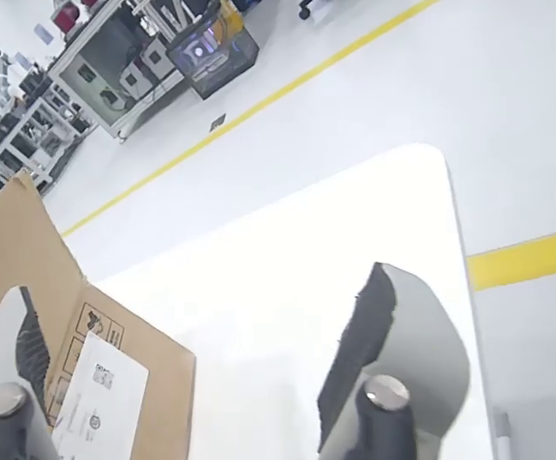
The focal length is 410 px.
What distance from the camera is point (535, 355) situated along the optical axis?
852 mm

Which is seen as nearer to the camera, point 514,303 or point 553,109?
point 514,303

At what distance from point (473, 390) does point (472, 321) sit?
51mm

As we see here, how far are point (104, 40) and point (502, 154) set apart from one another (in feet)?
11.357

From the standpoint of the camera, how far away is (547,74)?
1340mm

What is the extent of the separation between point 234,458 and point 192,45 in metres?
3.044

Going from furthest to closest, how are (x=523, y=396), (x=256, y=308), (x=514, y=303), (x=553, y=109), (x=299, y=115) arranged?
(x=299, y=115) > (x=553, y=109) > (x=514, y=303) > (x=523, y=396) > (x=256, y=308)

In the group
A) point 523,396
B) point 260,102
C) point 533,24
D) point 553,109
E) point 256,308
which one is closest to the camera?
point 256,308

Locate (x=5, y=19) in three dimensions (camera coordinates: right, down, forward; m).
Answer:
(-3.960, -3.102, 5.644)

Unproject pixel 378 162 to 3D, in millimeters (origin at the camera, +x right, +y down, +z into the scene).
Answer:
(101, -69, 484)

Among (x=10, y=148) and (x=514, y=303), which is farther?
(x=10, y=148)

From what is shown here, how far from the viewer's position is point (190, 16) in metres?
3.093

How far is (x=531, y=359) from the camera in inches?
33.46

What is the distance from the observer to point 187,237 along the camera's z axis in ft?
6.506

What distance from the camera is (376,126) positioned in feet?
5.477

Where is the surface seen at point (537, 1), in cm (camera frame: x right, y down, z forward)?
(85.6, -75.8, 159.9)

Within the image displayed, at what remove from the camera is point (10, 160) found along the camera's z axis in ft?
15.844

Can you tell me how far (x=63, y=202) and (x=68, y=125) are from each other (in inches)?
70.15

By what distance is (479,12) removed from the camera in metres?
1.755

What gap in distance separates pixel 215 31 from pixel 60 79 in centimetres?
166.9

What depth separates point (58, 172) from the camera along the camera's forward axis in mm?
4959

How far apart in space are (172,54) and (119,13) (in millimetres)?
1115

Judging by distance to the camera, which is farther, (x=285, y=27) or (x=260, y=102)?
(x=285, y=27)
